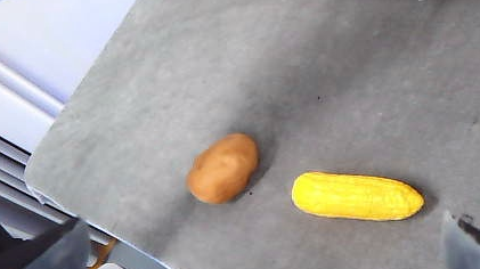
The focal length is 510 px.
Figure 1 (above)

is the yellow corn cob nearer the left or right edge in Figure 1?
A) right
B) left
A) right
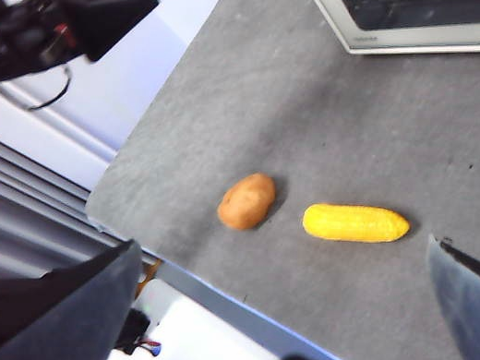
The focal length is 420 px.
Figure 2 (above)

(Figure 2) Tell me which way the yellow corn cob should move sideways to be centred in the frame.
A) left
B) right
A) left
